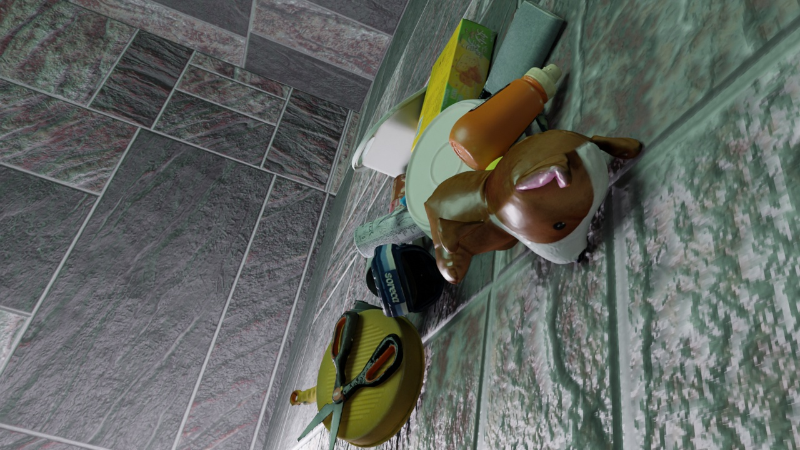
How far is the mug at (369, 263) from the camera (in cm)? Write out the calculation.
Opposite edges: (423, 237), (370, 291)
Physical span: about 13.7 cm
Span in pixels = sqrt((423 - 370)^2 + (291 - 237)^2) = 76 px
Focal length: about 570 px
Depth = focal length * physical span / span in pixels = 570 * 13.7 / 76 = 102.8 cm
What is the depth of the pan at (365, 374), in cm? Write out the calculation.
Opposite edges: (410, 322), (330, 448)
Physical span: about 23.5 cm
Span in pixels = sqrt((410 - 330)^2 + (448 - 322)^2) = 149 px
Depth = focal length * physical span / span in pixels = 570 * 23.5 / 149 = 89.9 cm
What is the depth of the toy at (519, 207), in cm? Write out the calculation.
Opposite edges: (432, 194), (637, 155)
Physical span: about 18.4 cm
Span in pixels = sqrt((637 - 432)^2 + (194 - 155)^2) = 209 px
Depth = focal length * physical span / span in pixels = 570 * 18.4 / 209 = 50.2 cm
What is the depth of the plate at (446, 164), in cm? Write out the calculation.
Opposite edges: (482, 100), (409, 215)
Physical span: about 18.0 cm
Span in pixels = sqrt((482 - 409)^2 + (215 - 100)^2) = 136 px
Depth = focal length * physical span / span in pixels = 570 * 18.0 / 136 = 75.4 cm
